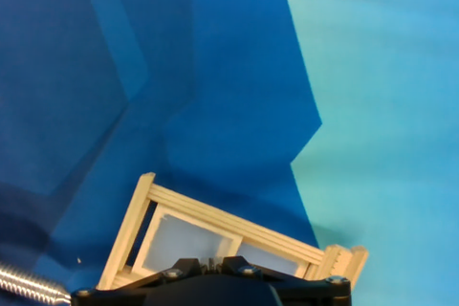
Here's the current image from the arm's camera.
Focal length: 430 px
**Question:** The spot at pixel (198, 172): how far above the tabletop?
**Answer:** 0.0 cm.

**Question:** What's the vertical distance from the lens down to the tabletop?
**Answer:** 27.5 cm.

